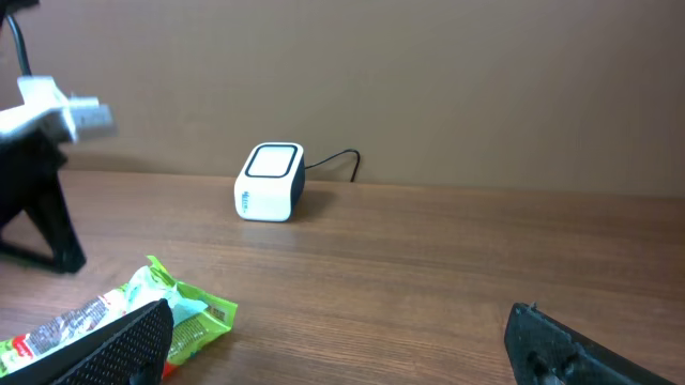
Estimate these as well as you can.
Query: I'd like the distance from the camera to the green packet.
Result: Around 29.6 centimeters.
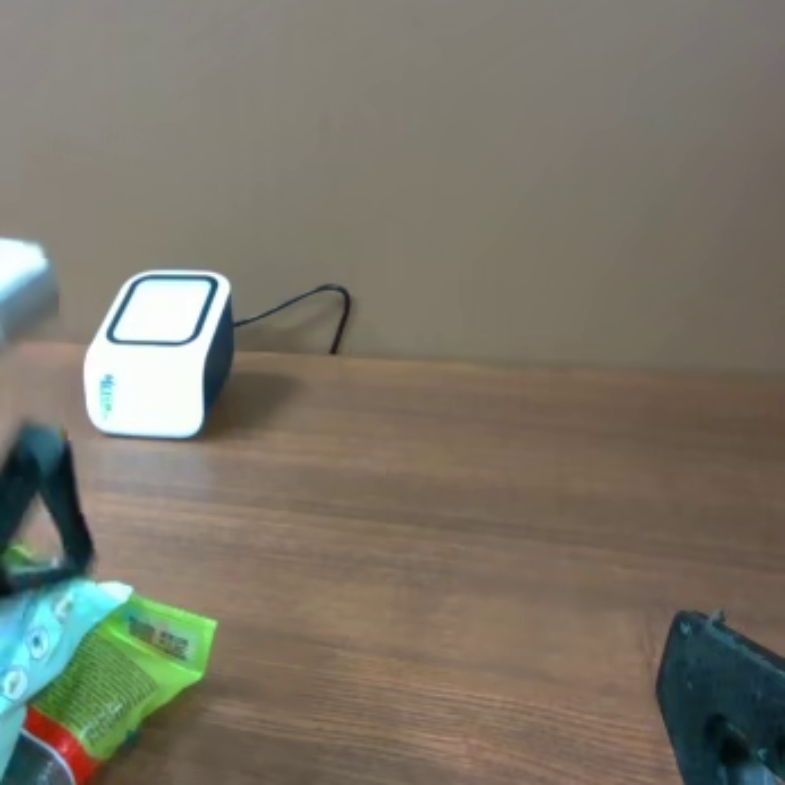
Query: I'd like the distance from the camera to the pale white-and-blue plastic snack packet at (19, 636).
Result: Around 28.3 centimeters.
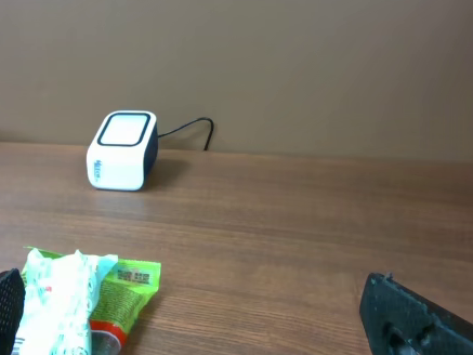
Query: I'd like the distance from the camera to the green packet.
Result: Around 32.0 centimeters.
